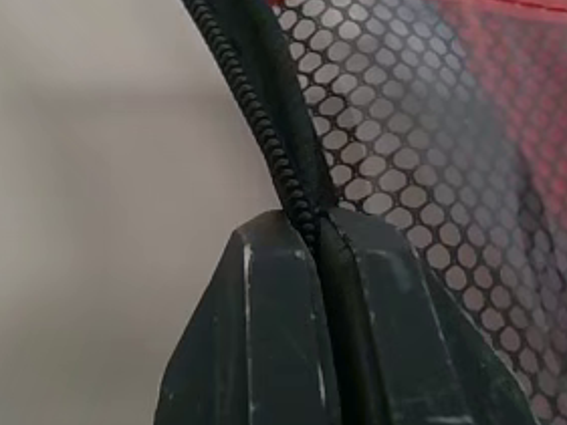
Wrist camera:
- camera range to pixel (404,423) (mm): 62
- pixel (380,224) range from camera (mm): 85
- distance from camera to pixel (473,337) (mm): 73
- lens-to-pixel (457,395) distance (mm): 66
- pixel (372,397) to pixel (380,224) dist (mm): 25
